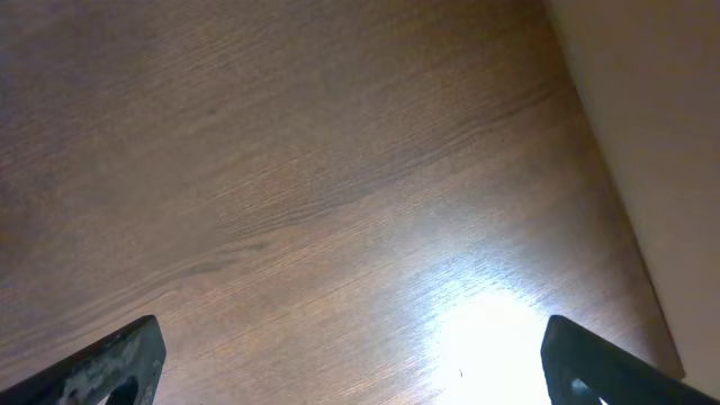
Depth-wise, pixel <390, 290> exceeds pixel <584, 372> by 32.0 centimeters.
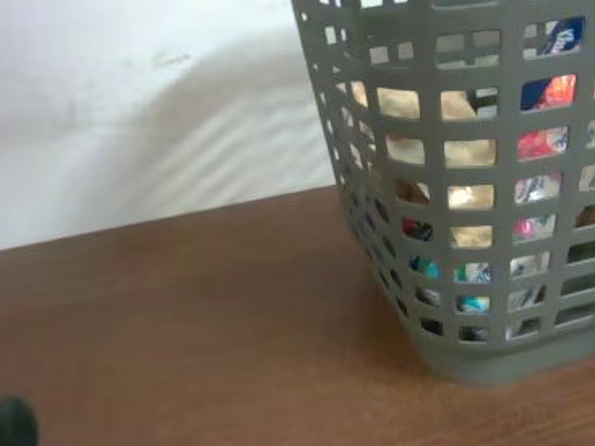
Depth-wise, pixel <5, 138> exceeds pixel <545, 15> by 37.7 centimeters.
